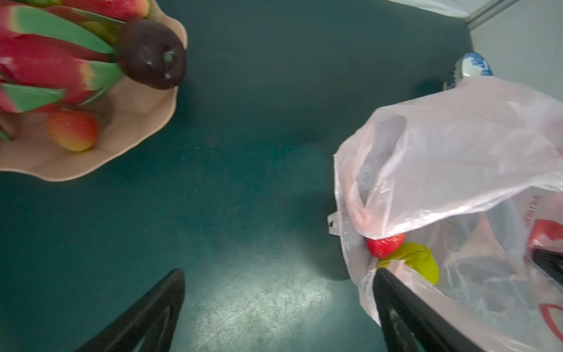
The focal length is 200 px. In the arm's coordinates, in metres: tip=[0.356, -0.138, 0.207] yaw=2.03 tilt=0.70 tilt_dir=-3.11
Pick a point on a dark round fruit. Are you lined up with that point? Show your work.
Dark round fruit: pixel (149, 48)
Spot straight below the gripper: (231, 233)
Error right in the image ≈ -0.089 m
Error up in the image ≈ 0.169 m
Image right, in the arm's axes = (cos(yaw), sin(yaw)) = (cos(2.03), sin(2.03)) = (-0.443, 0.896)
Image up, in the arm's axes = (-sin(yaw), cos(yaw)) = (-0.896, -0.443)
Move = error right × image right + error up × image up = -0.089 × (-0.443, 0.896) + 0.169 × (-0.896, -0.443) = (-0.112, -0.155) m
Target = tip + move = (0.356, -0.138) + (-0.112, -0.155) = (0.244, -0.293) m
Length of the move = √((-0.112)² + (-0.155)²) = 0.191 m
Lined up (within 0.02 m)? 0.191 ≥ 0.02, so no
